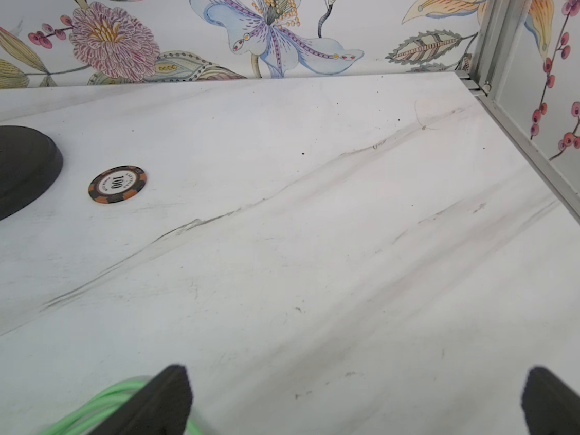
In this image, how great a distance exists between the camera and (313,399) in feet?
0.591

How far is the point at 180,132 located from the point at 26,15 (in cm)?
22.1

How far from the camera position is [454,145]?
0.310 meters

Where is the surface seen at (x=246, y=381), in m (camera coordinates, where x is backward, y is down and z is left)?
(-0.191, 0.078, 0.020)

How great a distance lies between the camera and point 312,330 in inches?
8.05

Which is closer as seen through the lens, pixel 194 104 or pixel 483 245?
pixel 483 245

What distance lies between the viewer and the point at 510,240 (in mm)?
230

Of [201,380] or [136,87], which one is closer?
[201,380]

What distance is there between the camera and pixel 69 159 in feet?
1.088

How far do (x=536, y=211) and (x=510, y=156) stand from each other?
0.071 m

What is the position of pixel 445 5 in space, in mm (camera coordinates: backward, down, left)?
(-400, -254, -198)

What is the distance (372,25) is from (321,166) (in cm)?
23.2

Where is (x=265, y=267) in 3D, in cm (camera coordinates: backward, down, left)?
(-23.8, 3.0, 1.4)

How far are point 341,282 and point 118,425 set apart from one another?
0.156 m

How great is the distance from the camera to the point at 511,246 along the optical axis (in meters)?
0.226

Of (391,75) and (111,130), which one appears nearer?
(111,130)

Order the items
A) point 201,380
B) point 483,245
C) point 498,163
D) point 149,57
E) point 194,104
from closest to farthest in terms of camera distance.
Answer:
point 201,380 → point 483,245 → point 498,163 → point 194,104 → point 149,57

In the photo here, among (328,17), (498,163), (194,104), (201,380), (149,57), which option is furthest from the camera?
(149,57)

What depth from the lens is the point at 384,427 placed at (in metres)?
0.167

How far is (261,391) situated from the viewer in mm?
186

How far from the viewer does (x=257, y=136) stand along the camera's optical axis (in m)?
0.341

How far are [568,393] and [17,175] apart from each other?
0.348 metres

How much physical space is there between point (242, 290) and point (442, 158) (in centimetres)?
20.6
